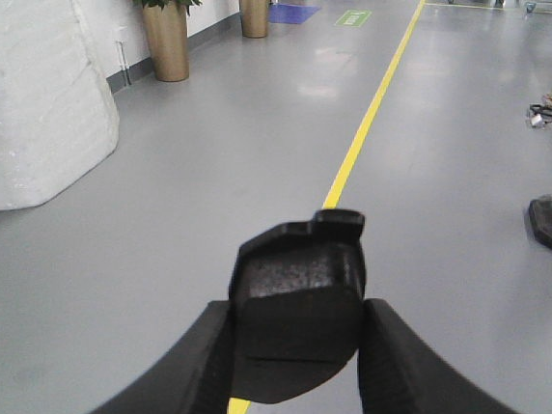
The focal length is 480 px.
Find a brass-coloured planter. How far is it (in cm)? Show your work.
Location: (165, 23)
Opposite edges: (149, 45), (186, 39)
Span in pixels = √((186 − 149)² + (45 − 39)²) = 37 px
Physical span ≈ 25.3 cm
Depth = focal length × physical span / span in pixels = 480 × 25.3 / 37 = 328.2 cm
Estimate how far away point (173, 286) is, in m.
1.640
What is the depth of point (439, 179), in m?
2.278
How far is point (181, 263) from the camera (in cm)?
173.7
